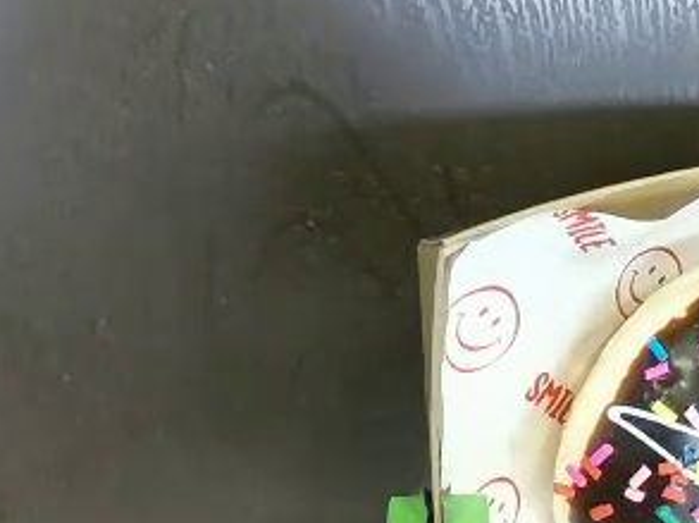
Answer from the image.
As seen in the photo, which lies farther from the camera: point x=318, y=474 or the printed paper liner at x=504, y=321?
point x=318, y=474
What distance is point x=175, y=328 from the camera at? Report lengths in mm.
213 millimeters
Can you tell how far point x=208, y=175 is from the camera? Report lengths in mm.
198 millimeters
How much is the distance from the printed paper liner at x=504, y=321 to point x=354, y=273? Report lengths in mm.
61 millimeters
